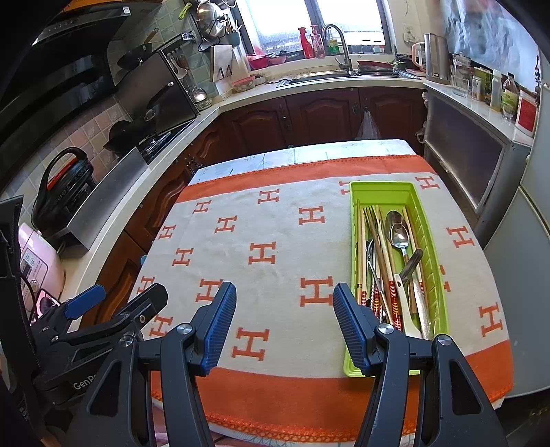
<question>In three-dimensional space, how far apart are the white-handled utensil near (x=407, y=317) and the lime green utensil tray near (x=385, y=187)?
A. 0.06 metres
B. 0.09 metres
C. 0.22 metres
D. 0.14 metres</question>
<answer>C.</answer>
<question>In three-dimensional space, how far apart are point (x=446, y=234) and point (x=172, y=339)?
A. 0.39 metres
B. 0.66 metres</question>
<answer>A.</answer>
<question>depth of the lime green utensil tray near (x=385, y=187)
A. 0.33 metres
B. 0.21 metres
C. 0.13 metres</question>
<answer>A.</answer>
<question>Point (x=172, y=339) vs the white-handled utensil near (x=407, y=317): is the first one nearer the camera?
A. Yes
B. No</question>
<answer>A.</answer>
